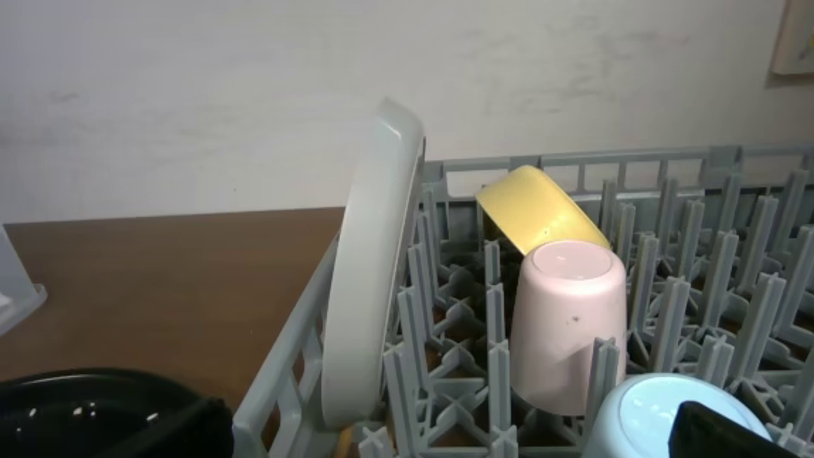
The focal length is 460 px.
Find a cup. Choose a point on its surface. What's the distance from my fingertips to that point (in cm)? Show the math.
Where the fingertips would meet: at (447, 423), depth ≈ 9.5 cm
Cup: at (571, 291), depth ≈ 24.6 cm
Forward = object depth - fingertip depth = 24.6 - 9.5 = 15.1 cm
Right of the fingertips ≈ 6.6 cm
Down from the fingertips ≈ -1.5 cm
Straight-line distance = √(forward² + right² + down²) = √(15.1² + 6.6² + (-1.5)²) = 16.5 cm
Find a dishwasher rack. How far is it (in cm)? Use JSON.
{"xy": [762, 261], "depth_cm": 40.7}
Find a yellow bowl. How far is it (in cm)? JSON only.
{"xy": [535, 214], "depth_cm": 30.7}
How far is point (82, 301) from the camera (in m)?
0.481
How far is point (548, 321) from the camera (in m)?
0.254
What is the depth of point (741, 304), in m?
0.360
